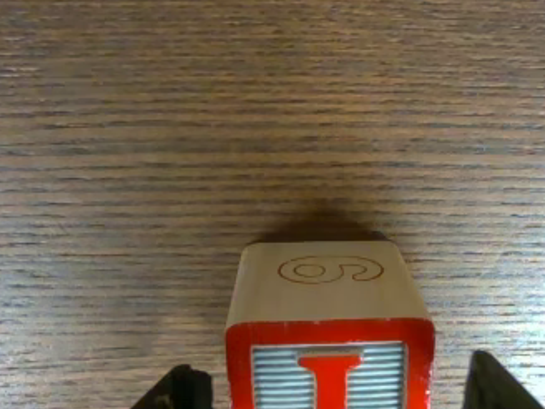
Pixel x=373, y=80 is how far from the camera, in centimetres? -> 9.5 cm
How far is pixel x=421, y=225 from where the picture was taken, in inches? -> 4.1 in
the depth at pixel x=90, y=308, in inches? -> 4.4 in
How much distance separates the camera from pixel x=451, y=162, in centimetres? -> 10.0 cm
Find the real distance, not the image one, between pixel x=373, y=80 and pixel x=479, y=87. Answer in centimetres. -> 2.0 cm
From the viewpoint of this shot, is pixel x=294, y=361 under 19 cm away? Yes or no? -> Yes
